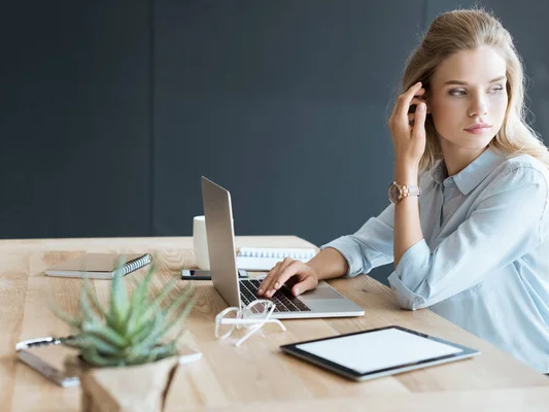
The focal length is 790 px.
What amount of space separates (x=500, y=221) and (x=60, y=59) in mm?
2778

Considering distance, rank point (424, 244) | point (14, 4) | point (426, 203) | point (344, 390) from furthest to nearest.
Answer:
point (14, 4) → point (426, 203) → point (424, 244) → point (344, 390)

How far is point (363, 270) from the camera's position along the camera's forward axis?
208 cm

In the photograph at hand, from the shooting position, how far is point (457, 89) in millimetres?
1861

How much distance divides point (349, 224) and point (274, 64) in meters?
0.94

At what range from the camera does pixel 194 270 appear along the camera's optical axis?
79.9 inches

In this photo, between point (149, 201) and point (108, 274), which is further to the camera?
point (149, 201)

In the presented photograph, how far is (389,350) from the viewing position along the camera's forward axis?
4.24 feet

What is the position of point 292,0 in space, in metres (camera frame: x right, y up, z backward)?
(0.09, 1.07, -4.10)

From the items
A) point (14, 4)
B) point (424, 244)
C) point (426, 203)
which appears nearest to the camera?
point (424, 244)

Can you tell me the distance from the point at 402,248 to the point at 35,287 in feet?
2.74

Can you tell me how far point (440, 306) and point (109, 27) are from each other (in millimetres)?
2683

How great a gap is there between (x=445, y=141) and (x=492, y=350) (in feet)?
2.52

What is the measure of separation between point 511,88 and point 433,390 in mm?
1041

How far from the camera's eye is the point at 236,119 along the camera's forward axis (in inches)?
161

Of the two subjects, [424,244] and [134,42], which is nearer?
[424,244]

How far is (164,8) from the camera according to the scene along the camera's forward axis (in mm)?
3955

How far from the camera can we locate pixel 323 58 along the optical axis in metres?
4.16

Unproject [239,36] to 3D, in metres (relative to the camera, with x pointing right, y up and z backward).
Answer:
(-0.18, 0.87, -4.06)

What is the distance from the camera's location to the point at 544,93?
175 inches

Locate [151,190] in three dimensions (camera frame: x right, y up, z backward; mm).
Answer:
(-628, 82, -4044)

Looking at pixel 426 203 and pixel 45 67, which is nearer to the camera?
pixel 426 203

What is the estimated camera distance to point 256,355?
1297mm
